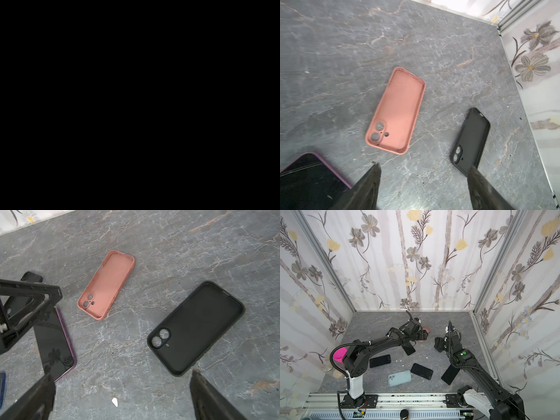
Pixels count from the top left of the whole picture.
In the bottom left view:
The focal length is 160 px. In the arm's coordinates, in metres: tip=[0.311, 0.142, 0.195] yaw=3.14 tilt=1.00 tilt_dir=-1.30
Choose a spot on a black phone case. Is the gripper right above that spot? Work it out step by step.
Black phone case: at (196, 328)
Where the gripper would land: (165, 380)
Gap right in the image ≈ 0.059 m
Gap up in the image ≈ 0.070 m
Image right, in the arm's axes = (cos(yaw), sin(yaw)) = (cos(3.14), sin(3.14)) = (-1.000, 0.002)
Image up, in the arm's axes = (-sin(yaw), cos(yaw)) = (-0.002, -1.000)
Move = gap right × image right + gap up × image up = 0.059 × (-1.000, 0.002) + 0.070 × (-0.002, -1.000) = (-0.059, -0.070) m
Target = tip + move = (0.311, 0.142) + (-0.059, -0.070) = (0.252, 0.072) m
Distance to move = √((-0.059)² + (-0.070)²) = 0.092 m
Lined up (within 0.02 m)? 0.092 ≥ 0.02, so no
